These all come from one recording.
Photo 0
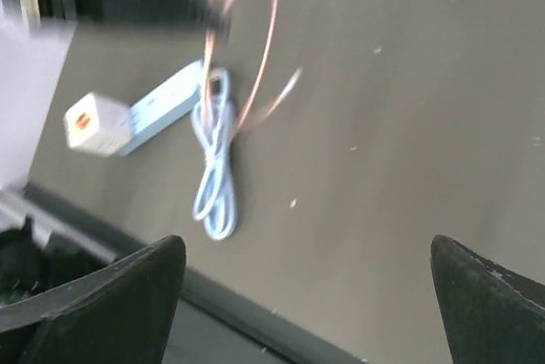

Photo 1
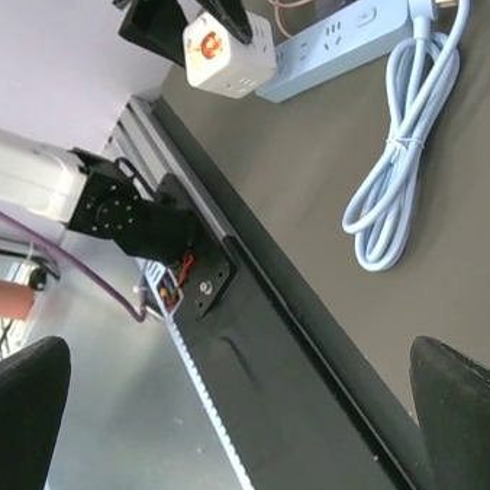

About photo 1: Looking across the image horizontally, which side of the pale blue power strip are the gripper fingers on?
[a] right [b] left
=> [b]
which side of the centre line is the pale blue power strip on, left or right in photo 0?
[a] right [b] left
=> [b]
